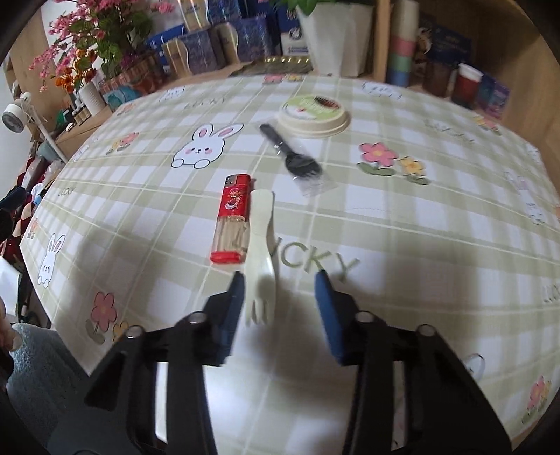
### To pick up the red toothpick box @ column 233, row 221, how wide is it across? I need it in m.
Probably around 0.026 metres.

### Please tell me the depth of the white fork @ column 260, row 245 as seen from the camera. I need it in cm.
It's 16.1 centimetres away.

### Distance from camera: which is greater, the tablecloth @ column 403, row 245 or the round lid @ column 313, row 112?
The round lid is further.

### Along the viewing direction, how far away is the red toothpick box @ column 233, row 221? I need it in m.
0.167 metres from the camera.

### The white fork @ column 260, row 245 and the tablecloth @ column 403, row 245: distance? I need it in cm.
It comes to 11.1 centimetres.

